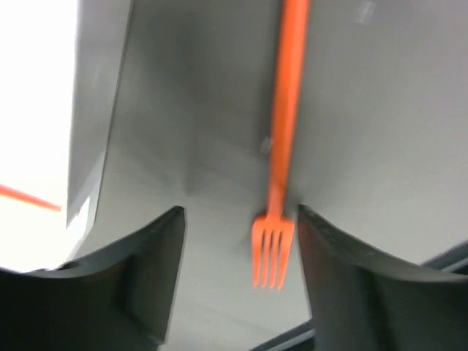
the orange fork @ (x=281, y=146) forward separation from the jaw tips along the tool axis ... 10mm
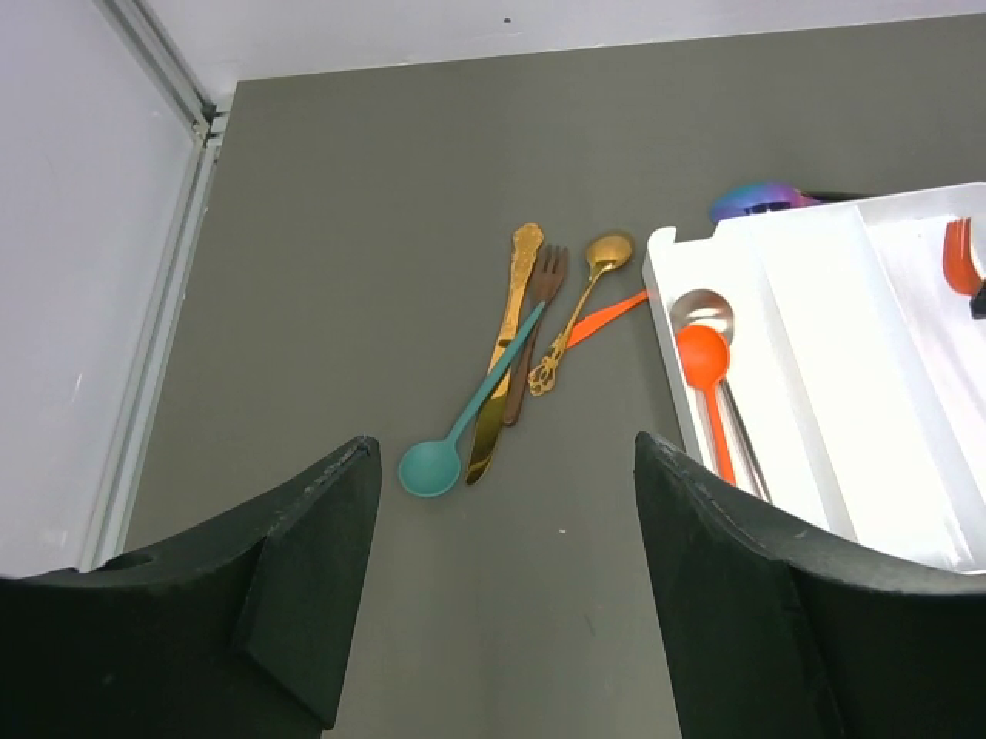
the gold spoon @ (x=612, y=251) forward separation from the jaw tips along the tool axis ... 309mm
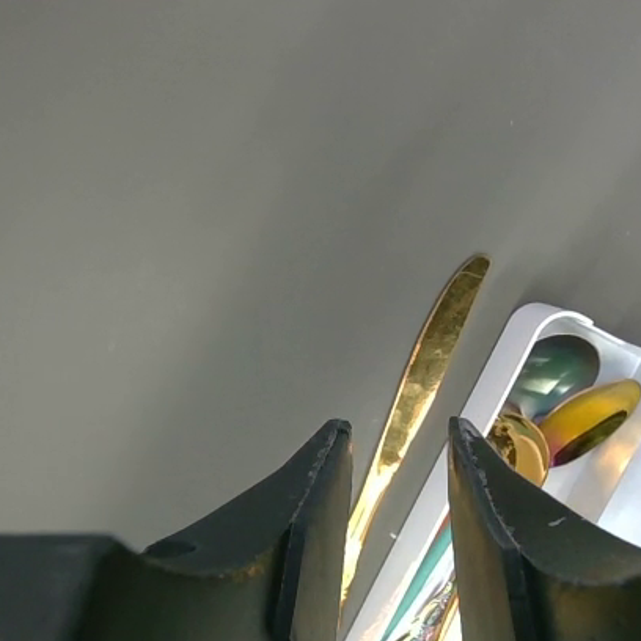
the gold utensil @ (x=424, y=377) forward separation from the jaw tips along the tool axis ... 113mm
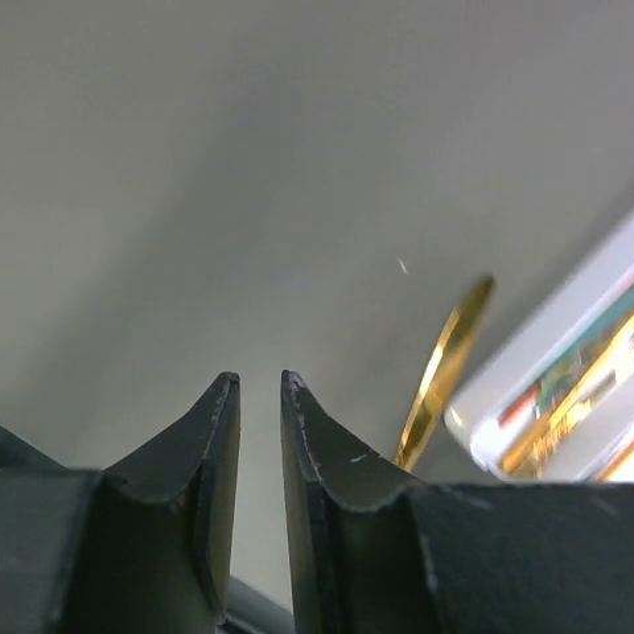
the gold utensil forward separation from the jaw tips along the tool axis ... 103mm
